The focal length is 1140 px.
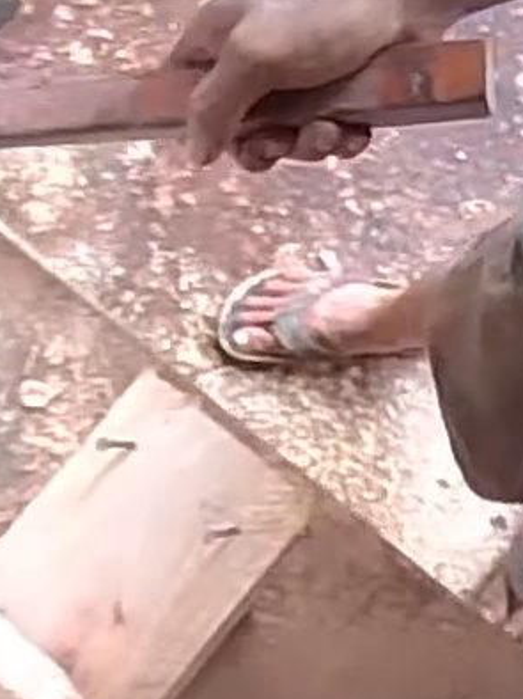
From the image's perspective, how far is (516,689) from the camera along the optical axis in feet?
1.670

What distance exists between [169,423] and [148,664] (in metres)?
0.096

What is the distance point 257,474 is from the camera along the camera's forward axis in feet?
1.584

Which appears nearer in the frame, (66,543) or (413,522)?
(66,543)

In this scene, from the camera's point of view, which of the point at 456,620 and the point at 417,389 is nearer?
the point at 456,620

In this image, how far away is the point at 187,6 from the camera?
1.466 m

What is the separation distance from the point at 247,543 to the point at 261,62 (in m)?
0.196

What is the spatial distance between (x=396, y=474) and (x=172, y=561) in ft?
2.885

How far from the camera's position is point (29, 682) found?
0.421m

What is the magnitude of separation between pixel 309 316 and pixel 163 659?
860 mm

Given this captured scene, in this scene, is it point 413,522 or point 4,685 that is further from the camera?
point 413,522

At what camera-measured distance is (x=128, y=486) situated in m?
0.484

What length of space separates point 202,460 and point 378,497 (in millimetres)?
876

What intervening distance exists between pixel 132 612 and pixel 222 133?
199 millimetres

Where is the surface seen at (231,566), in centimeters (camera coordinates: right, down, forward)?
(-1.2, 8.8, 48.2)

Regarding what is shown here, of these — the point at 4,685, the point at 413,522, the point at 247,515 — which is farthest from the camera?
the point at 413,522

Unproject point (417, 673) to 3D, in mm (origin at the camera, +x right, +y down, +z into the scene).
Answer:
(68, 140, 516)

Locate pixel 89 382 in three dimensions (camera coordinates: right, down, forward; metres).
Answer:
(-0.079, 0.014, 0.529)

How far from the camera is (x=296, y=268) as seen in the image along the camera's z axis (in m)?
1.395

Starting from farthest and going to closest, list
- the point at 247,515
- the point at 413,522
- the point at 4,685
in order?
the point at 413,522 → the point at 247,515 → the point at 4,685

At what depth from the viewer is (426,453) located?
134.1 cm

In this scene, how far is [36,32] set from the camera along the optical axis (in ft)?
4.713

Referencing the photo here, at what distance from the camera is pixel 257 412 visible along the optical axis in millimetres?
1353
